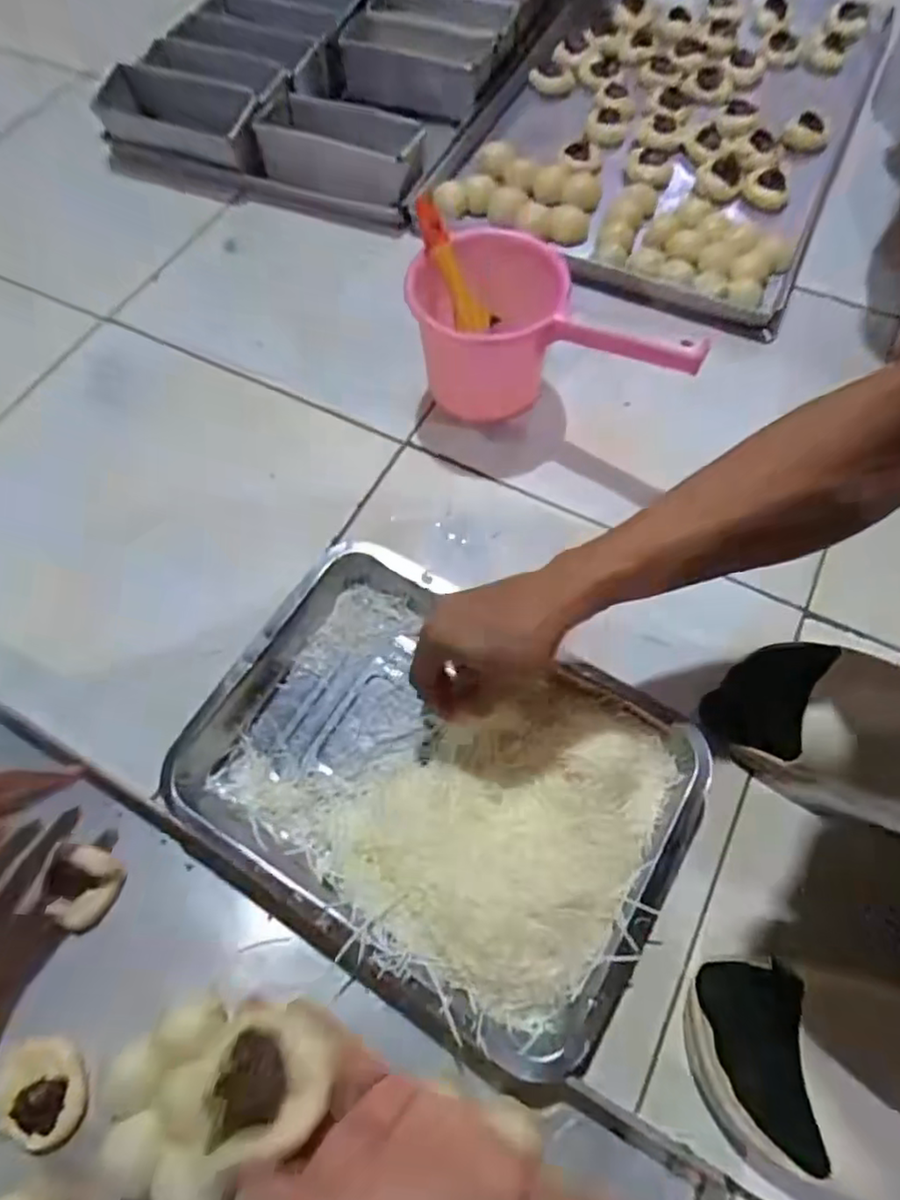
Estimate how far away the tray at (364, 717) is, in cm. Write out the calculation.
Edges: (218, 683), (652, 932)
Real size across the view: about 36.9 cm
Size in the image = sqrt((652 - 218)^2 + (932 - 683)^2) = 500 px
Focal length: about 630 px
Distance from the camera = focal length * real size / size in the image = 630 * 36.9 / 500 = 46.5 cm
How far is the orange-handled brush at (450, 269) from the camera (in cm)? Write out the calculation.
Edges: (416, 200), (488, 331)
Real size across the view: about 13.6 cm
Size in the image = sqrt((488 - 416)^2 + (331 - 200)^2) = 149 px
Distance from the camera = focal length * real size / size in the image = 630 * 13.6 / 149 = 57.5 cm
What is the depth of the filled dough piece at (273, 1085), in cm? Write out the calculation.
Edges: (290, 1000), (257, 1165)
Real size across the view: about 7.5 cm
Size in the image = sqrt((290 - 257)^2 + (1165 - 1000)^2) = 168 px
Distance from the camera = focal length * real size / size in the image = 630 * 7.5 / 168 = 28.1 cm
